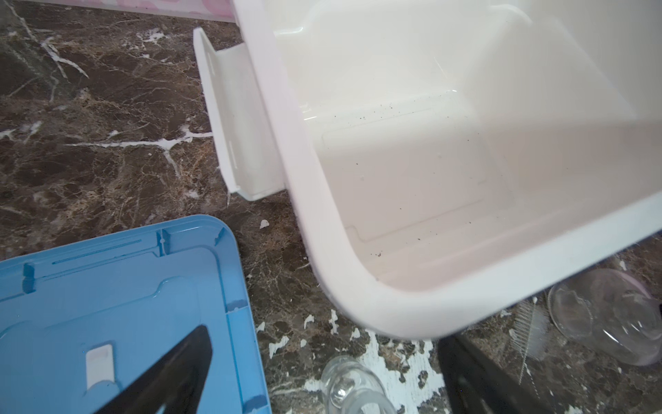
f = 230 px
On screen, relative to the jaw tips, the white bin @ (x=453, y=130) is higher.
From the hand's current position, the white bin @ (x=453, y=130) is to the right.
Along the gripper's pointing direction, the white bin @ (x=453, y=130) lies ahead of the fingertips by 0.265 m.
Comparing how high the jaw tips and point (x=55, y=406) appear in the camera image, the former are higher.
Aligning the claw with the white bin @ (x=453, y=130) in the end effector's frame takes 0.185 m to the right and 0.032 m up.
